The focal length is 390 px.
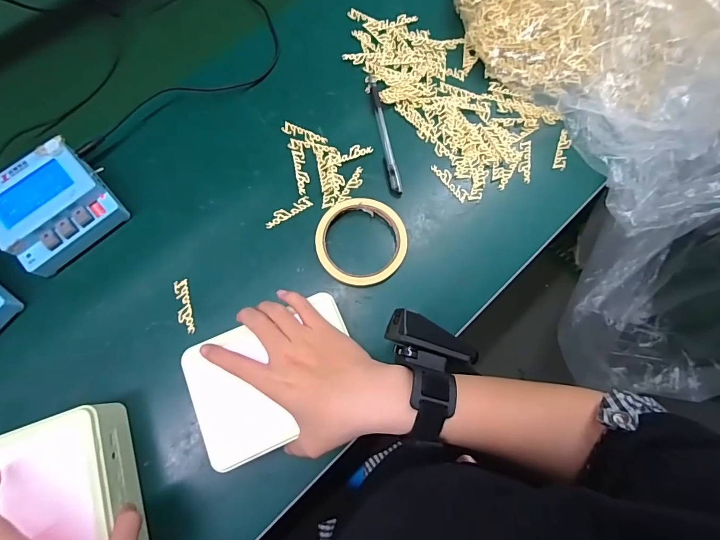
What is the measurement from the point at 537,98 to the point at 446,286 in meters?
0.260

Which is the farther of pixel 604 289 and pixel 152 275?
pixel 604 289

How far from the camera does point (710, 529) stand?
0.484 feet

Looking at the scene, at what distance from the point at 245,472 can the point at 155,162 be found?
1.105ft

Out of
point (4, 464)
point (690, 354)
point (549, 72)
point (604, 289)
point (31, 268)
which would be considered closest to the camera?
point (4, 464)

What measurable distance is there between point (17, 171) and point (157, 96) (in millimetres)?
161

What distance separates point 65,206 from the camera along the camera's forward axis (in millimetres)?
382

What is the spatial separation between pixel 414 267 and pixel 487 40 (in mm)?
292

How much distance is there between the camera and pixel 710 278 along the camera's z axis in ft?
2.464

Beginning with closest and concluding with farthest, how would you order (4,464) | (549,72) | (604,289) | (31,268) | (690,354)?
(4,464) < (31,268) < (549,72) < (604,289) < (690,354)

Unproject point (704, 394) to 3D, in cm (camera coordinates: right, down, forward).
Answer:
(59.1, 21.3, 69.1)

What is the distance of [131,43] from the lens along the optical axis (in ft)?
1.615

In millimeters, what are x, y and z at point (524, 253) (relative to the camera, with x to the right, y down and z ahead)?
(178, -19, 427)

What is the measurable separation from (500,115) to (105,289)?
480 millimetres

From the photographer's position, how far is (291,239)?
42.6 cm

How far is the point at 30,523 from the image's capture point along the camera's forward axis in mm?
311

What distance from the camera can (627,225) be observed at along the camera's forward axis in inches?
16.46

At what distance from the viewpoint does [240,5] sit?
0.513 meters

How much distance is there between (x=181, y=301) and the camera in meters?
0.405

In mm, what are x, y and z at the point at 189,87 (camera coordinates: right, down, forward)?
(-208, -224, 468)

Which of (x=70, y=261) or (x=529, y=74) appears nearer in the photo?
(x=70, y=261)

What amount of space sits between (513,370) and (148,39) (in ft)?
3.503
